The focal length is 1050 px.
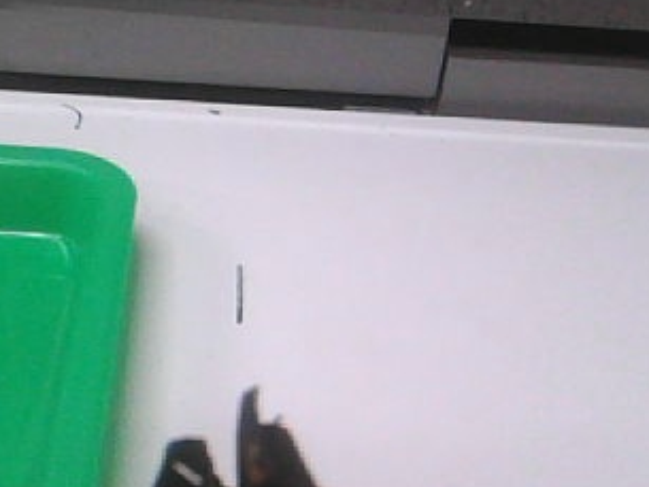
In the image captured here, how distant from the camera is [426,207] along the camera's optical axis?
473 mm

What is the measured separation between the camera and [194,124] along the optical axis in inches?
20.20

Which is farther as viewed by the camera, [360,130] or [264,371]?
[360,130]

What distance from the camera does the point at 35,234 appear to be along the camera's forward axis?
0.412m

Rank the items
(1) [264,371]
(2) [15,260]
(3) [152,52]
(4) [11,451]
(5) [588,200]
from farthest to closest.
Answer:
1. (3) [152,52]
2. (5) [588,200]
3. (2) [15,260]
4. (1) [264,371]
5. (4) [11,451]

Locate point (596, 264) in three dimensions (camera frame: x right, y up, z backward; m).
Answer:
(0.112, -0.009, -0.450)

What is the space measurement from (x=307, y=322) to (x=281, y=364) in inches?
1.09

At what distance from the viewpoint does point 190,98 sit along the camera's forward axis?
545 mm

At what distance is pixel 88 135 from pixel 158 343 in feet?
0.525

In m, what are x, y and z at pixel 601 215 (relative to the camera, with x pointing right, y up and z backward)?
(0.122, 0.012, -0.484)

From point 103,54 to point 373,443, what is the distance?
10.83 inches

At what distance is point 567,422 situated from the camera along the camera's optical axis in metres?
0.365

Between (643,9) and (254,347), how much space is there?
0.897 feet

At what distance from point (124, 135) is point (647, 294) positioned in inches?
9.57

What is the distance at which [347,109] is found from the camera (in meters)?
0.552

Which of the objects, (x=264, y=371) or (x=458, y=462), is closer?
(x=458, y=462)

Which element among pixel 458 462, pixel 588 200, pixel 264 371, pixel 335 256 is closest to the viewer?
pixel 458 462

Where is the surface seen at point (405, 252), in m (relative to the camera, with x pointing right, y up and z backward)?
(0.033, -0.003, -0.441)

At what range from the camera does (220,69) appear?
0.537 m

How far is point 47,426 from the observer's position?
0.974 ft

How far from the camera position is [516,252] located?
451 mm

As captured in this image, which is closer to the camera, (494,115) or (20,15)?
(20,15)

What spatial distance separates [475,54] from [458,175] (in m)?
0.080
